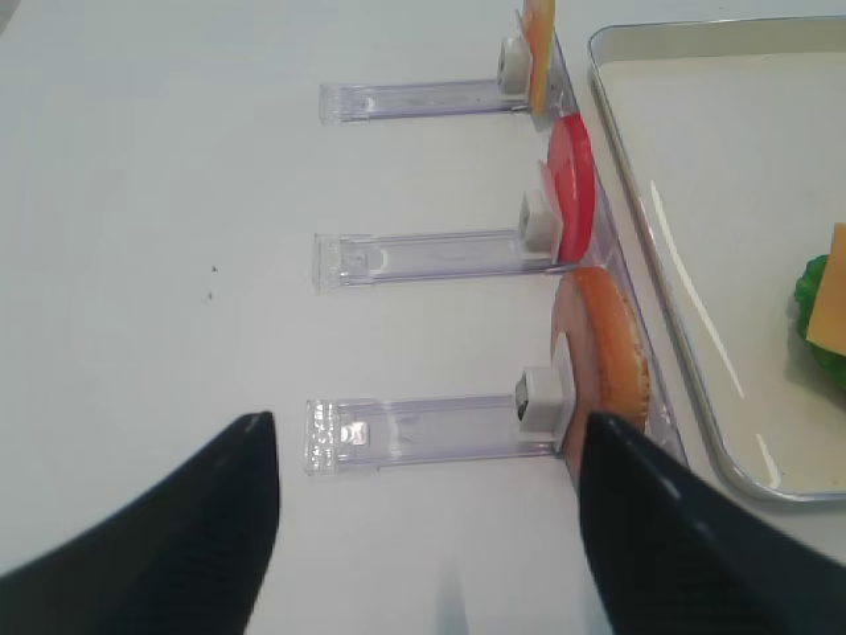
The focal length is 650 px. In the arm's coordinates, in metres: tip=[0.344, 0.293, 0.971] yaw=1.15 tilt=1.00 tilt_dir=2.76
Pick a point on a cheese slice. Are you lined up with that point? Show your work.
Cheese slice: at (826, 330)
Spot straight below the gripper: (451, 623)
Gap right in the picture ~ 0.185 m
Gap up in the picture ~ 0.117 m
Picture right, in the arm's axes = (cos(yaw), sin(yaw)) = (cos(1.15), sin(1.15)) = (0.408, 0.913)
Picture up, in the arm's axes = (-sin(yaw), cos(yaw)) = (-0.913, 0.408)
Move = gap right * picture right + gap up * picture up = 0.185 * (0.408, 0.913) + 0.117 * (-0.913, 0.408) = (-0.031, 0.217) m
Target = tip + move = (0.344, 0.293) + (-0.031, 0.217) = (0.313, 0.510) m
Distance to move = sqrt((-0.031)**2 + 0.217**2) = 0.219 m
Lined up (within 0.02 m)? 0.219 >= 0.02, so no
